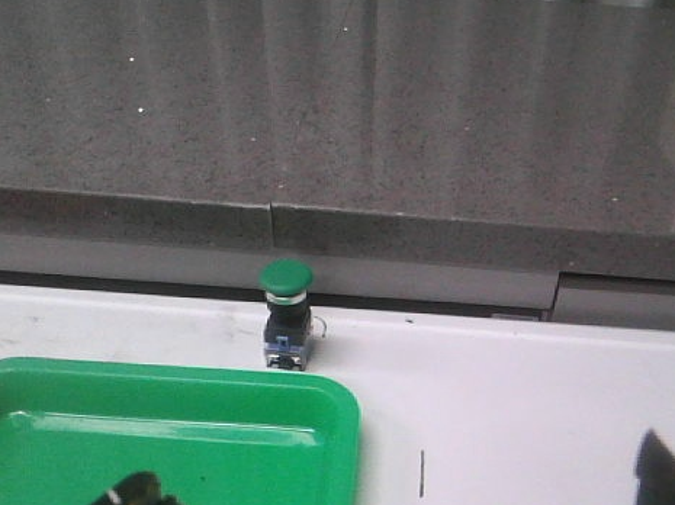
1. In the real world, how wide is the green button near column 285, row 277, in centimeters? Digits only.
3.4
